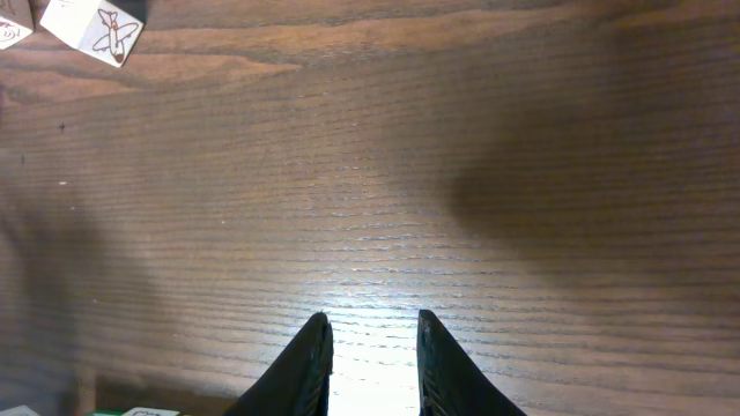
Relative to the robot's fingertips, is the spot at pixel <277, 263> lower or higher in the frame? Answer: In the frame, the spot at pixel <277, 263> appears higher than the robot's fingertips.
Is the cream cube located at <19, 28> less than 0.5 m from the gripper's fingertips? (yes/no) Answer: yes
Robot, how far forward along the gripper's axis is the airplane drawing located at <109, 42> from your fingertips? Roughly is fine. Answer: Approximately 15 cm.
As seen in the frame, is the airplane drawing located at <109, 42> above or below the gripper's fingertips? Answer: The airplane drawing located at <109, 42> appears above the gripper's fingertips in the frame.
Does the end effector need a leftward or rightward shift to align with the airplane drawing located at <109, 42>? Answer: Left, no doubt.
